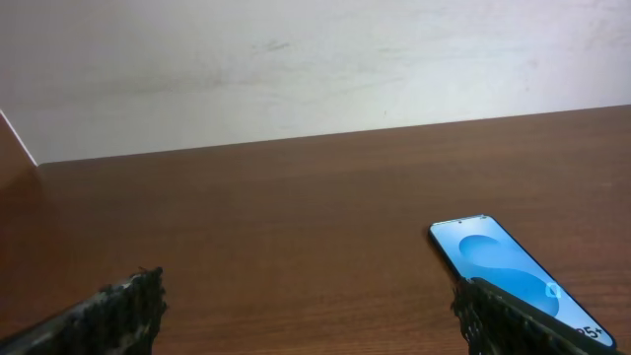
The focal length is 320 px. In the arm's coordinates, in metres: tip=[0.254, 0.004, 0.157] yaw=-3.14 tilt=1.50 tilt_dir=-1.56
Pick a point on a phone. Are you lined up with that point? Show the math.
Phone: pixel (483, 252)
Spot straight below the gripper: below the image
Offset right in the image: about 0.149 m
Offset up in the image: about 0.172 m
Image right, in the arm's axes = (cos(yaw), sin(yaw)) = (cos(-3.14), sin(-3.14)) = (-1.000, -0.002)
Image up, in the arm's axes = (-sin(yaw), cos(yaw)) = (0.002, -1.000)
Move = offset right * image right + offset up * image up = 0.149 * (-1.000, -0.002) + 0.172 * (0.002, -1.000) = (-0.149, -0.172) m
Target = tip + move = (0.254, 0.004) + (-0.149, -0.172) = (0.105, -0.168) m
Length of the move = sqrt((-0.149)^2 + (-0.172)^2) = 0.228 m
Lined up (within 0.02 m)? 0.228 >= 0.02, so no
